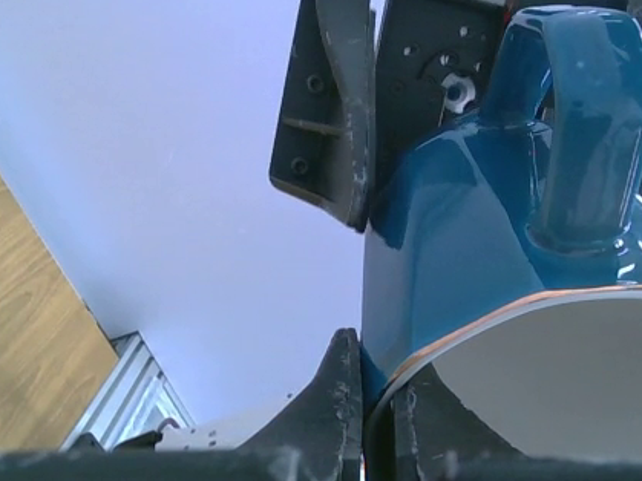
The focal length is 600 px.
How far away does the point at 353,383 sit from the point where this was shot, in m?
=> The depth is 0.102 metres.
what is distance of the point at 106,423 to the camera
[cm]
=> Roughly 79.6 centimetres.
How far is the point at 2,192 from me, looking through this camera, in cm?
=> Its depth is about 78.9 centimetres.
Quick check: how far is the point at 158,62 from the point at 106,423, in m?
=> Straight line: 0.469 metres.
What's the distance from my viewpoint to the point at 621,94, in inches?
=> Depth: 3.5 inches.
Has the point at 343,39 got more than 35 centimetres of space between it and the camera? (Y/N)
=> N
